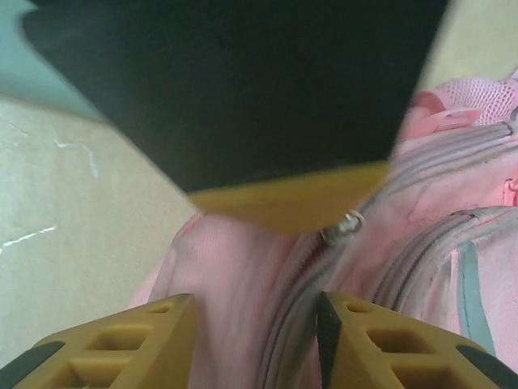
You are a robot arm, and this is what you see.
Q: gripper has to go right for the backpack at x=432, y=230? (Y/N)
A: Y
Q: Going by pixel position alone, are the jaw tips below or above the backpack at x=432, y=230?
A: below
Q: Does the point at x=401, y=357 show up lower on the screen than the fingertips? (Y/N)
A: Y
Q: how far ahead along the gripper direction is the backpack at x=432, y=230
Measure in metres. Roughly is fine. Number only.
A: 0.05
